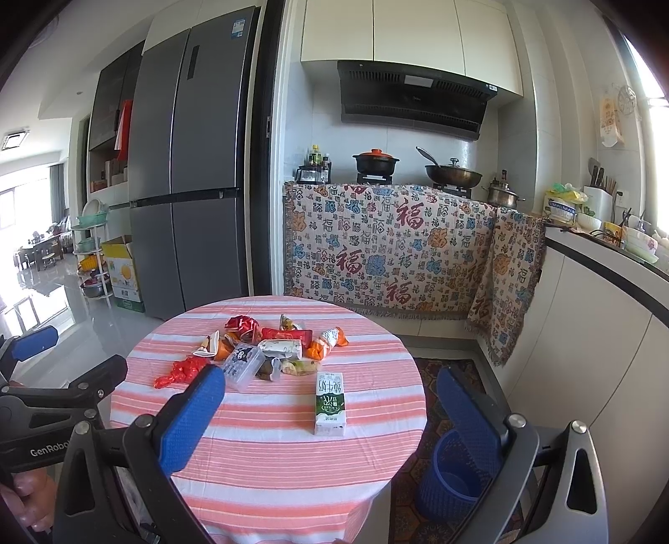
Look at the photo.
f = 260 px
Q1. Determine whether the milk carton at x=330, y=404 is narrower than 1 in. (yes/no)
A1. No.

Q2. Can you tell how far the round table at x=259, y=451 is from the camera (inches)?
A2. 11.7 in.

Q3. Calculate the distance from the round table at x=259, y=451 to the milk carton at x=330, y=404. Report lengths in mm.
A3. 132 mm.

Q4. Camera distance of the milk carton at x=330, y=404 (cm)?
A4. 37.0 cm.

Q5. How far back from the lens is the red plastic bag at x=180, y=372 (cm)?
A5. 39.3 cm.

